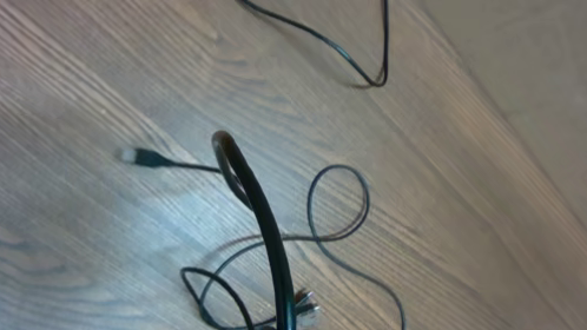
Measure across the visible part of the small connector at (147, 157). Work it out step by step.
Actual size ~ 5.4 cm
Edges: (118, 153), (174, 162)
Size in pixels = sqrt((174 - 118)**2 + (162 - 153)**2) = 57 px
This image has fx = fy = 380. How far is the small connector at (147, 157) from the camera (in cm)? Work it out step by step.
Distance = focal length * actual size / size in pixels = 380 * 5.4 / 57 = 36.0 cm
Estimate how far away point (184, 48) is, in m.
0.402
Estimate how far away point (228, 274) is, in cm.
43.0
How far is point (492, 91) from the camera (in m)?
0.595
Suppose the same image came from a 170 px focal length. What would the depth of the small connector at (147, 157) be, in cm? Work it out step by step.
Distance = focal length * actual size / size in pixels = 170 * 5.4 / 57 = 16.1 cm
